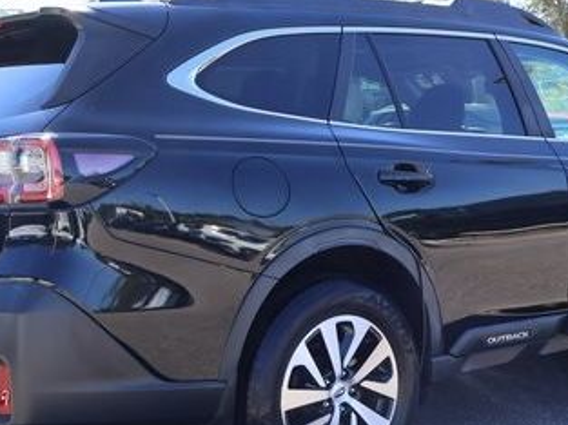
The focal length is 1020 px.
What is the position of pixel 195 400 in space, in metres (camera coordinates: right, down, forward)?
(-0.29, 0.61, 3.32)

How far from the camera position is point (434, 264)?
383cm

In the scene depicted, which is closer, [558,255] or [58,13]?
[58,13]

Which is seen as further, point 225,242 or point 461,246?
point 461,246

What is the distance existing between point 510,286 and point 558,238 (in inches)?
13.3

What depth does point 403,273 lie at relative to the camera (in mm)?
3780

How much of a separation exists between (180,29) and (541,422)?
7.98 feet

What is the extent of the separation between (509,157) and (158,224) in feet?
5.39

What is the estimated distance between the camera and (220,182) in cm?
332

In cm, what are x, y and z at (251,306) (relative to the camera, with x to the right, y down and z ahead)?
(-11, 31, 338)

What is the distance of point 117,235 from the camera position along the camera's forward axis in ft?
10.3

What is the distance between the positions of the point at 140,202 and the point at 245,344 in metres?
0.64

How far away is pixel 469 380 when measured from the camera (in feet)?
17.3

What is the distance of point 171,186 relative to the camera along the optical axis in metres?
3.23

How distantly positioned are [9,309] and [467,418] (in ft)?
7.85

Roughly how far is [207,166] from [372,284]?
869 millimetres

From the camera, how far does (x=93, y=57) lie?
11.0 feet

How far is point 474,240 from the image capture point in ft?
12.9

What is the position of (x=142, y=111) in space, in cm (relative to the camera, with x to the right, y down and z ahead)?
(-45, -32, 328)

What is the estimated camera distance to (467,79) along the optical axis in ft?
13.9
